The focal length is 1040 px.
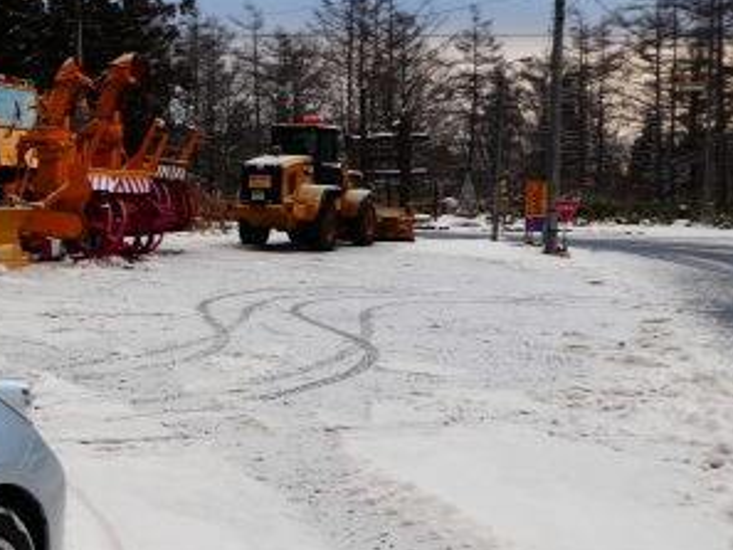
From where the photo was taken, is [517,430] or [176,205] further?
[176,205]

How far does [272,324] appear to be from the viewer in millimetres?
11369

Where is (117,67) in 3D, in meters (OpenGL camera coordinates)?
(-4.50, 3.75, -18.33)

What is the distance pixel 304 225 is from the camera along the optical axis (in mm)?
24156

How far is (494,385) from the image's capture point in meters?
8.22

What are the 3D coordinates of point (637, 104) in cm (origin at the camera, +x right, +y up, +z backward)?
(1713, 1094, -6920)

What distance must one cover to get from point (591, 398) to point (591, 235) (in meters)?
37.0

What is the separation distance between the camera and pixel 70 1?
43.6 metres

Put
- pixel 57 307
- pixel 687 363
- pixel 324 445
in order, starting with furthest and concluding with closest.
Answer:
pixel 57 307 > pixel 687 363 > pixel 324 445

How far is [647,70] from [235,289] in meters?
57.3

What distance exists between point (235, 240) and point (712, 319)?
16.5 metres

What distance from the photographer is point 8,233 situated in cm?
1530

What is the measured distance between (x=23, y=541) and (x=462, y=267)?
18216 millimetres

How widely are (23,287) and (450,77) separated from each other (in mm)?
47121

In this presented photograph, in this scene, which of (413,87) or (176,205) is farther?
(413,87)

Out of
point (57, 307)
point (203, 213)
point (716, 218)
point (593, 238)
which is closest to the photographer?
point (57, 307)

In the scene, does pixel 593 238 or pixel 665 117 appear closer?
pixel 593 238

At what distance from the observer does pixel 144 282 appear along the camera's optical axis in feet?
49.4

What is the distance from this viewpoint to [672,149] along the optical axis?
223ft

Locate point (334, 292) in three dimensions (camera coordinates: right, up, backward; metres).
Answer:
(-0.48, -0.24, -15.03)

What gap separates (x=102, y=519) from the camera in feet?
15.0

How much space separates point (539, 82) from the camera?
67370 mm

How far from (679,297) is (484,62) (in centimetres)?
5019
